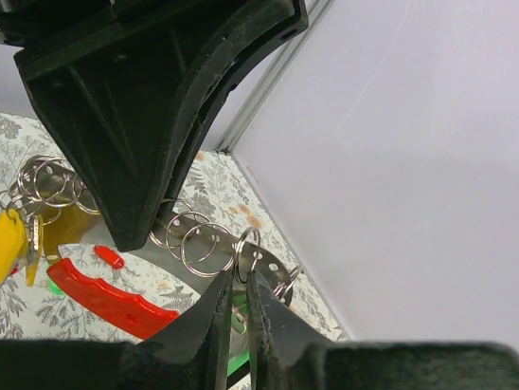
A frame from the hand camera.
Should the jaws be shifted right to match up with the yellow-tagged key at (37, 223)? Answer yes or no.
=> no
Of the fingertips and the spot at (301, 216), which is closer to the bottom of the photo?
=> The fingertips are closer to the bottom edge than the spot at (301, 216).
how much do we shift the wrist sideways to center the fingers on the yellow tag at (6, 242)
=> It comes to 11.8 centimeters left.
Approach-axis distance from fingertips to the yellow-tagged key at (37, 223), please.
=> 3.7 centimeters in the pointing direction.
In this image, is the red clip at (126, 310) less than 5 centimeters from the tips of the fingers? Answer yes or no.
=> no
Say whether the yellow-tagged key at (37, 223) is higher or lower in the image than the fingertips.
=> The yellow-tagged key at (37, 223) is higher in the image.
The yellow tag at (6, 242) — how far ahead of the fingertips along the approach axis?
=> 3.2 centimeters forward.
